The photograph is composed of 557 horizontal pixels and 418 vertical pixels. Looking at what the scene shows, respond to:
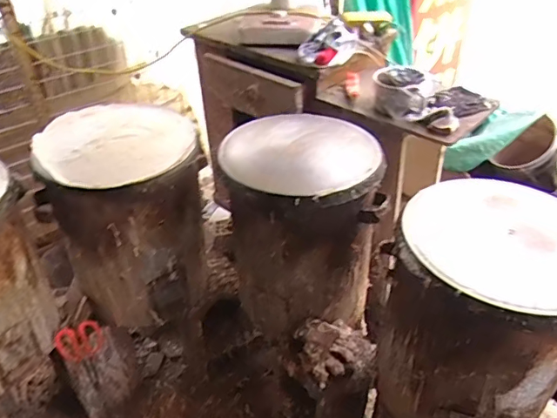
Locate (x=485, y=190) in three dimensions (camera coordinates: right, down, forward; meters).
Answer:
(0.434, -0.039, 1.021)

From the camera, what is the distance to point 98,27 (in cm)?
173.8

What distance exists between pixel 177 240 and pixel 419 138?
662 millimetres

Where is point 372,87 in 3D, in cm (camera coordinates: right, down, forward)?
(23.8, -30.9, 123.7)

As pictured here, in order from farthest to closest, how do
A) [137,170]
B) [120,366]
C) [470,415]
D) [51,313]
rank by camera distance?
[120,366], [51,313], [137,170], [470,415]

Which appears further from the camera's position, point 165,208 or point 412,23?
point 412,23

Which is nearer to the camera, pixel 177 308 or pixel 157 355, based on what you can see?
pixel 177 308

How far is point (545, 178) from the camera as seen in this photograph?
2.178 metres

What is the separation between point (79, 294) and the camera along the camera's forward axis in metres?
1.288

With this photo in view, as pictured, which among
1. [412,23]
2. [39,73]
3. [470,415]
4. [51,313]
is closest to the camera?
[470,415]

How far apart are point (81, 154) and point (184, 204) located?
260 mm

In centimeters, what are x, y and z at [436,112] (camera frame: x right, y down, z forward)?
(39.7, -24.1, 122.1)

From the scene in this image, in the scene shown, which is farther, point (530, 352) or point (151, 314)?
point (151, 314)

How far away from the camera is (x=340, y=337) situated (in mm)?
1196

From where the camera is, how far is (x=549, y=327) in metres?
0.762

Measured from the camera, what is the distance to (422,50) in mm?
2433

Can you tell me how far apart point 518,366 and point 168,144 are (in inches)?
33.17

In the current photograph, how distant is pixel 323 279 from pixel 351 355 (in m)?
0.195

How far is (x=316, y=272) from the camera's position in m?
1.138

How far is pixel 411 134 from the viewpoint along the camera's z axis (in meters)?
1.226

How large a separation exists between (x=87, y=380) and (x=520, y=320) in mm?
1107

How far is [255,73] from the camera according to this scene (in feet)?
4.532

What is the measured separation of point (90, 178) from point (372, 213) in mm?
608
